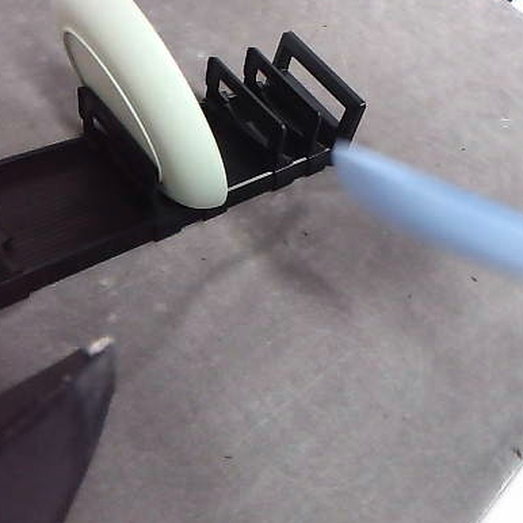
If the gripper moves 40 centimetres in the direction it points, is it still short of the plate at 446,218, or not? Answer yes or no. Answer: No
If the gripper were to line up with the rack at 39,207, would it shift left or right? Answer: Left
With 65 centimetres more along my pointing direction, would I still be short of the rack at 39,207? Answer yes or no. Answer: No
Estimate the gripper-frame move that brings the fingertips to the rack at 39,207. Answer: Left by 24.0 centimetres, then down by 9.8 centimetres, then forward by 34.4 centimetres
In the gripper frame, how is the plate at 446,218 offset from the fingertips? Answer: Right by 5.7 centimetres, then down by 6.2 centimetres, then forward by 23.1 centimetres
